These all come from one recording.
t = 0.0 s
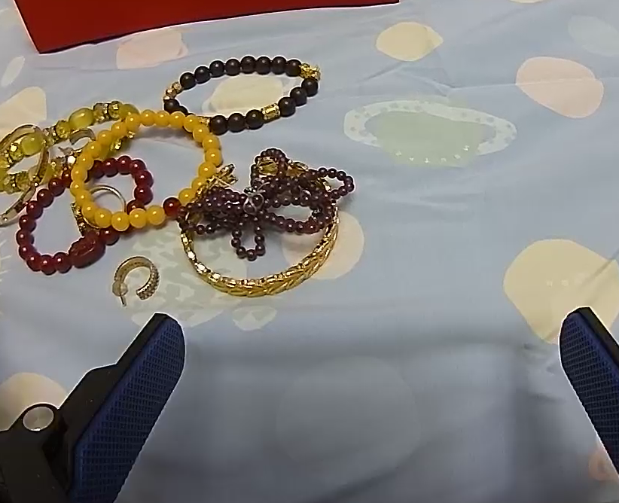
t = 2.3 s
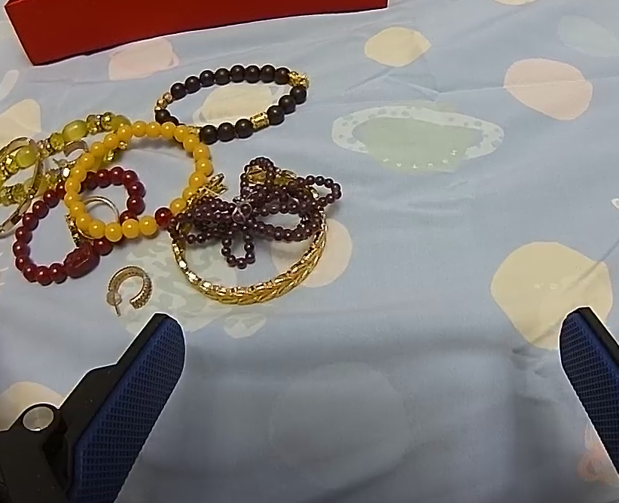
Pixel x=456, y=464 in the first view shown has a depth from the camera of 125 mm.
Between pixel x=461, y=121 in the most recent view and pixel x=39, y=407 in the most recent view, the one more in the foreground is pixel x=39, y=407 in the most recent view.
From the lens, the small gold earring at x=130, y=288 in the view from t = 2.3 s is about 170 mm away.
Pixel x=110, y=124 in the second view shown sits 216 mm from the camera.
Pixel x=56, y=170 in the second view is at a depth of 206 mm.
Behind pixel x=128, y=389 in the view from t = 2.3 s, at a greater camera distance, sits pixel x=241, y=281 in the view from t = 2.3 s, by 75 mm.
